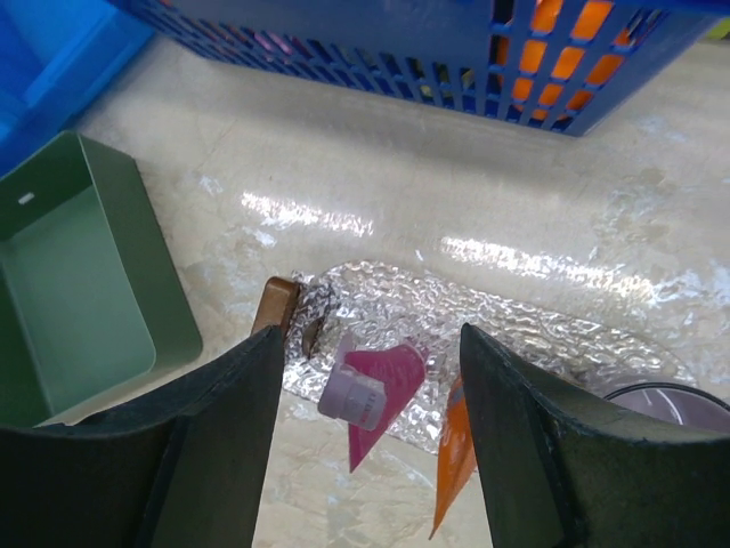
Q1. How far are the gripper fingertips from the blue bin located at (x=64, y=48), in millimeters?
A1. Looks like 386 millimeters.

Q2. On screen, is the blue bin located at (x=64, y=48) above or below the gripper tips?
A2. In the image, the blue bin located at (x=64, y=48) is above the gripper tips.

